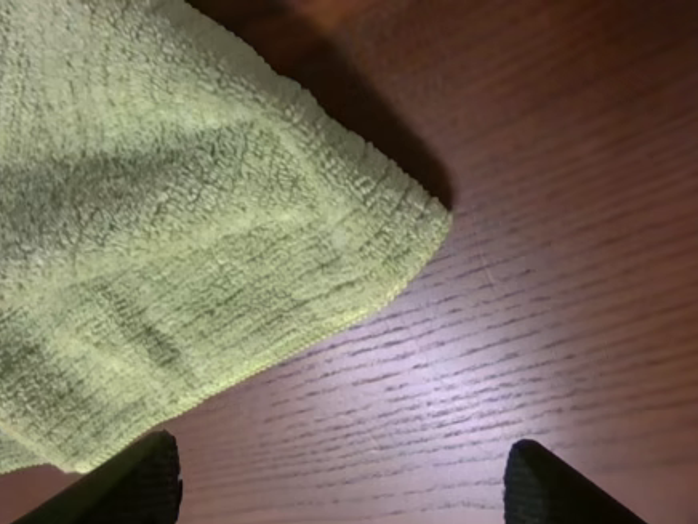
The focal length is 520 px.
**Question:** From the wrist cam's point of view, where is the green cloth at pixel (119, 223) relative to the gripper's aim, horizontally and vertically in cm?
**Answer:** Shift 6.7 cm left and 2.4 cm up.

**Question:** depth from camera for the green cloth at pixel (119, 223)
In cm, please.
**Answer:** 15.5 cm, roughly.

